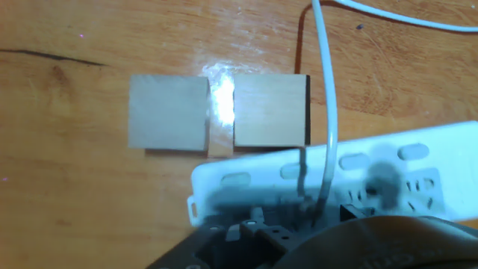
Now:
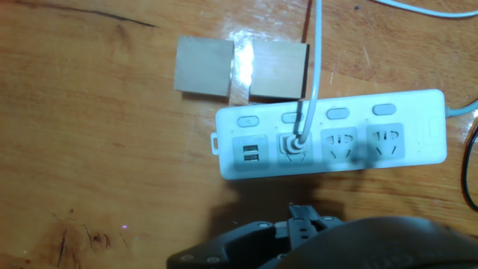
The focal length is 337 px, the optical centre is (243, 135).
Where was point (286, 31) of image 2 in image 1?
[274, 61]
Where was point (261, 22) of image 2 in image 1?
[242, 51]
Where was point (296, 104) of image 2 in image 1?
[297, 153]
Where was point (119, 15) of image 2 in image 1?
[57, 53]
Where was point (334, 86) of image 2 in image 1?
[340, 125]
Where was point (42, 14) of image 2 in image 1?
out of view
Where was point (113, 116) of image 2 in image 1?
[52, 185]
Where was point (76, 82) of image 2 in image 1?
[2, 144]
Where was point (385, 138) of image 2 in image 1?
[417, 189]
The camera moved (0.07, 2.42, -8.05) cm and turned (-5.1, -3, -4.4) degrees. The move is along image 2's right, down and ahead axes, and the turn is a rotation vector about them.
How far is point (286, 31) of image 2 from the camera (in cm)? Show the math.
Match in image 1: (274, 61)
Lens distortion: small
Corrected for the turn = (274, 61) rotated by (5.1, 3, 4.4) degrees = (300, 32)
Parallax in x = 300 - 286 = 14 px
Pixels from centre = 300 - 243 = 57 px
Depth = (focal length · move right - pixels from centre · move ahead) / parallax = (337 · 0.07 - 57 · (-8.05)) / 14 = (23.59 - (-458.85)) / 14 = 482.44 / 14 = 34.5 cm
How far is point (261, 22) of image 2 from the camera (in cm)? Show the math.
Match in image 1: (242, 51)
Lens distortion: small
Corrected for the turn = (242, 51) rotated by (5.1, 3, 4.4) degrees = (268, 19)
Parallax in x = 268 - 261 = 7 px, too small to triangulate
Depth by eye ≈ 34.3 cm
